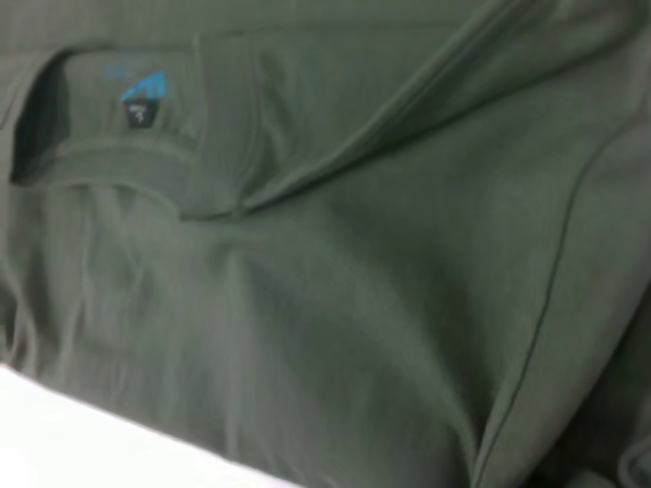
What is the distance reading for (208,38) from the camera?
31.9 centimetres

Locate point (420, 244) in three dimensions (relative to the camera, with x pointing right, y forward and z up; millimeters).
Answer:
(37, 256, 1)

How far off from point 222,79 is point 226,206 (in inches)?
2.58

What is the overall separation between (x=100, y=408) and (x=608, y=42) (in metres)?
0.308

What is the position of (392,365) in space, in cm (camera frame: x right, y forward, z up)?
(2.5, 25.5, -4.9)

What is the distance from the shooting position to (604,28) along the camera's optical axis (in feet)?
0.710

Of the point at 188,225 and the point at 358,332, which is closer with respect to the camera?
the point at 358,332

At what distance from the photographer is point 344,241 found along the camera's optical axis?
26.7 cm

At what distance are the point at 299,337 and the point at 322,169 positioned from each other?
0.247 feet

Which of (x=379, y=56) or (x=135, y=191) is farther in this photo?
(x=135, y=191)

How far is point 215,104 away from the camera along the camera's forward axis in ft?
1.022

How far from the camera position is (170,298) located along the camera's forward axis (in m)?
0.327

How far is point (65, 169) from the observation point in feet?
1.236

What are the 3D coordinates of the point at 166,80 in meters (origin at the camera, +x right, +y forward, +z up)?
(-0.090, 0.336, 0.090)

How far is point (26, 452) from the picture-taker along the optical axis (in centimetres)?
38.8

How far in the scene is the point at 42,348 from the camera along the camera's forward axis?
37.8cm

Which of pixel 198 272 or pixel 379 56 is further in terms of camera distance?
pixel 198 272

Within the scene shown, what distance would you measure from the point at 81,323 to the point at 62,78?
0.151 m

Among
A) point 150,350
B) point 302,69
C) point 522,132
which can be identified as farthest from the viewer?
point 150,350

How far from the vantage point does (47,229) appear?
0.389 m

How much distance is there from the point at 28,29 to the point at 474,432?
0.369m

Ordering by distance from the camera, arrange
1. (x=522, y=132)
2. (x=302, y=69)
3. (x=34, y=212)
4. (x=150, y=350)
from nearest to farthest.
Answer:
(x=522, y=132), (x=302, y=69), (x=150, y=350), (x=34, y=212)

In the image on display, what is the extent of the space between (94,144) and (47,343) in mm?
123
